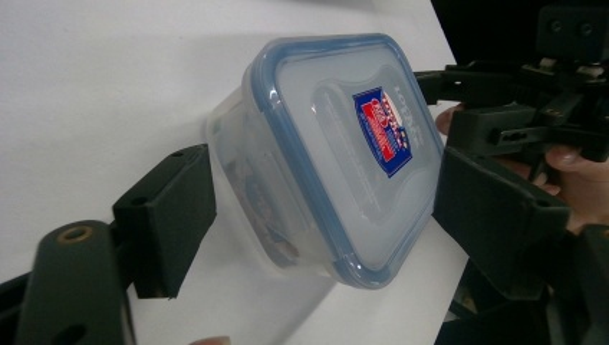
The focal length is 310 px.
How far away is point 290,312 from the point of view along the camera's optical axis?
0.140 metres

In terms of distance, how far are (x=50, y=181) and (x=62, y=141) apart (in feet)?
0.044

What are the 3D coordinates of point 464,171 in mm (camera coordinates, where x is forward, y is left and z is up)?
(93, -48, 0)

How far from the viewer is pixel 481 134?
14.8 centimetres

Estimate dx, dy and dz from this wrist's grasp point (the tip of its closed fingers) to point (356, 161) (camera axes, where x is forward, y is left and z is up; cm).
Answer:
(0.8, -1.5, -0.1)

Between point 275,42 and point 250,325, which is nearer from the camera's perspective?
point 275,42

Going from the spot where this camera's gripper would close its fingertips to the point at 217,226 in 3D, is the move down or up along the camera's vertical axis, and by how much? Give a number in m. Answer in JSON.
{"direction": "down", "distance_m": 0.026}

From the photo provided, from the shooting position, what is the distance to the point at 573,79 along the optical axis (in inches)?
7.18

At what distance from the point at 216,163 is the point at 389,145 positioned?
0.075 meters

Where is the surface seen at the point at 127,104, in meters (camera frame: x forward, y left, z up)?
(0.114, 0.065, 0.025)

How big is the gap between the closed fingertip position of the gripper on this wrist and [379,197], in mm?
31

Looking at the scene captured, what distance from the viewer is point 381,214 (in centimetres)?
11.8

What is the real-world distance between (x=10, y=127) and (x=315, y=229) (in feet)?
0.307

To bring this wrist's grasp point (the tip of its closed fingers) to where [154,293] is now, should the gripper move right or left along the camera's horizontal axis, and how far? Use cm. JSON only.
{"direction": "left", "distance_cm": 4.0}

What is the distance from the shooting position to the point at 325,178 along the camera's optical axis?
10.1 centimetres

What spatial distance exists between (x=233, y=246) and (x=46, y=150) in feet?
0.232

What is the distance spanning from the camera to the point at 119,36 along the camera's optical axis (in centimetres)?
11.9

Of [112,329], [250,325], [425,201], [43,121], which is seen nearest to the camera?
[112,329]

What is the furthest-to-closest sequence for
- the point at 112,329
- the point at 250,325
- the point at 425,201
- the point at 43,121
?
the point at 425,201 → the point at 250,325 → the point at 43,121 → the point at 112,329

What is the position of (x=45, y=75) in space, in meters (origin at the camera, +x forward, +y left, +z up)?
(0.098, 0.082, 0.031)

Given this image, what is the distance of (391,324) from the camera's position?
0.190 meters

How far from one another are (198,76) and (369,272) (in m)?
0.109

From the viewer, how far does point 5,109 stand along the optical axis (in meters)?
0.089

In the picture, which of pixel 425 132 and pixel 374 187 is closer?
pixel 374 187

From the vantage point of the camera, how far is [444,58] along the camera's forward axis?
0.464m

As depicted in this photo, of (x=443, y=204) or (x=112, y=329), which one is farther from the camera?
(x=443, y=204)

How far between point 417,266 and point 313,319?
11.7 centimetres
